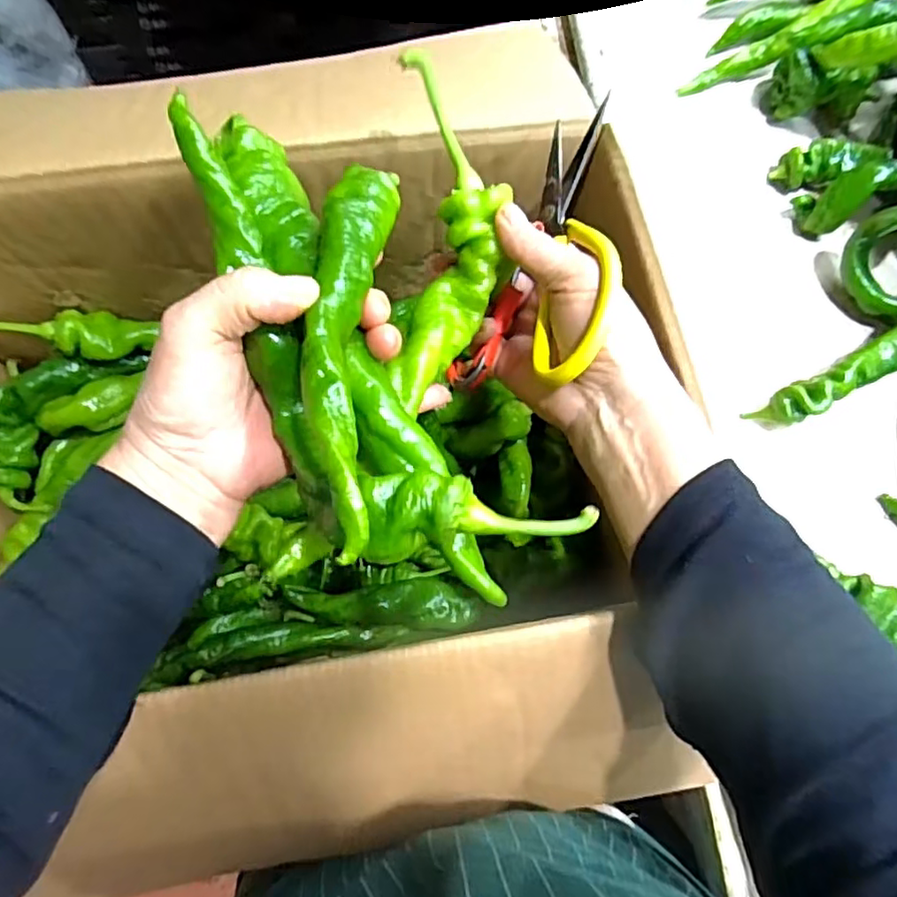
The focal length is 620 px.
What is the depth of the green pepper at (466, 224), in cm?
32.0
